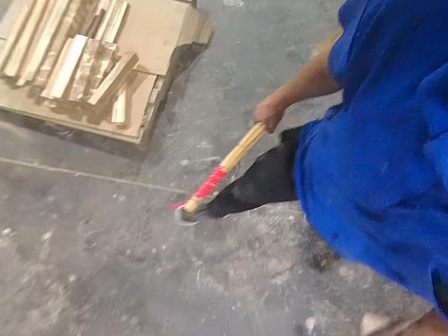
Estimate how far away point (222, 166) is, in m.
0.761
